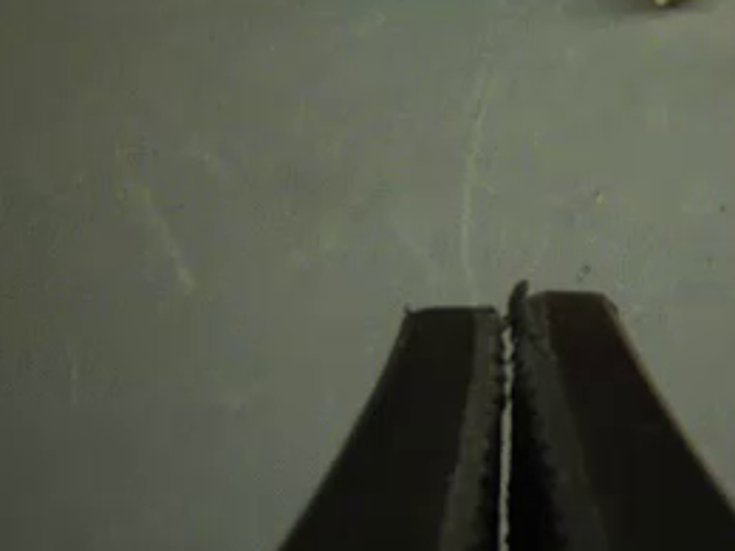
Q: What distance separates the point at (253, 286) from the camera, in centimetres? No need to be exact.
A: 34 cm
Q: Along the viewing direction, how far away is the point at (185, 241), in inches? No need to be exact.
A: 14 in
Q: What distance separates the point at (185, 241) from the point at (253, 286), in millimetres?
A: 20 mm
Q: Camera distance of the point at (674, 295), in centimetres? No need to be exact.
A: 32 cm
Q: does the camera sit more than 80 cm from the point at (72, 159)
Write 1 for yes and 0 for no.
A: 0
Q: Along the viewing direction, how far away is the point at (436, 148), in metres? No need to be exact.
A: 0.36 m
